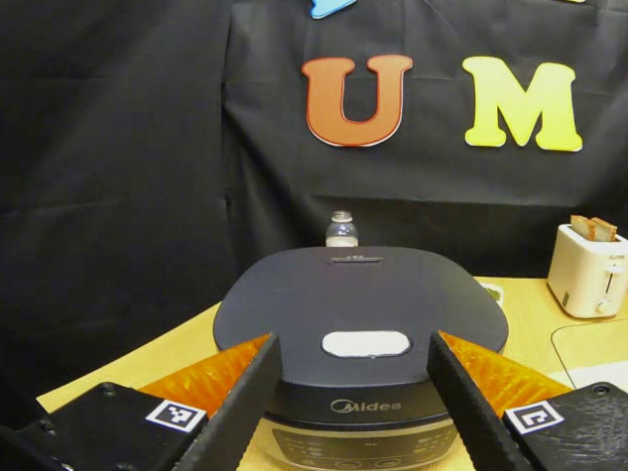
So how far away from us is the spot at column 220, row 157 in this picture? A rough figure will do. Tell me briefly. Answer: About 93 centimetres.
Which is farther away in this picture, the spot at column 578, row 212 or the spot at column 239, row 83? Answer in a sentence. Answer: It's the spot at column 239, row 83.
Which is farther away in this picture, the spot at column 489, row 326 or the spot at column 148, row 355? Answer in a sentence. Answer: The spot at column 148, row 355 is further.
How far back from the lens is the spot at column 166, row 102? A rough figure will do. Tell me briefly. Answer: 76 centimetres or so.
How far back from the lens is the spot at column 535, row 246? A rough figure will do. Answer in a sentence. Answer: It's roughly 72 centimetres from the lens.
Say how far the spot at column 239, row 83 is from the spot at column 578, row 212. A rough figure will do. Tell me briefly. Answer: About 109 centimetres.
